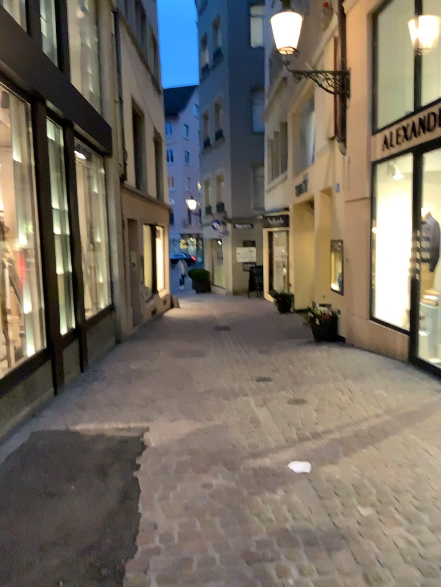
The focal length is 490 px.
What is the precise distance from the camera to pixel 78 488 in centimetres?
292

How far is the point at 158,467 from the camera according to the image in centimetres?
319

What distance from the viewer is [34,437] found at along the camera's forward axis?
3791mm

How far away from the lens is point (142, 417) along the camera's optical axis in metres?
4.30

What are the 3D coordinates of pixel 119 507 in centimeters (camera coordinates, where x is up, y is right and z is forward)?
(-121, -55, 270)

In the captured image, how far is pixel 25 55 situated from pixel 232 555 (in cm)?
402

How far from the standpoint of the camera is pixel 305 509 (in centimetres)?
263

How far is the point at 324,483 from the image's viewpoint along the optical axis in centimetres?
293

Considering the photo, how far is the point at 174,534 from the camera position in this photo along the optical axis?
2406 millimetres

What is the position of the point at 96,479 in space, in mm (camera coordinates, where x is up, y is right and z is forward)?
(-1198, -766, 3043)

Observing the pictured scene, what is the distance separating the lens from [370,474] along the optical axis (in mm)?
3045

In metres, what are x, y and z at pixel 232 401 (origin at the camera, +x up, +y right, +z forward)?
(-1.11, 0.12, 4.74)

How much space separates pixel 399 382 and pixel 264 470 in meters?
2.39

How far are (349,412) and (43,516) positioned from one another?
2.61 m

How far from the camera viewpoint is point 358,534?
7.86 ft
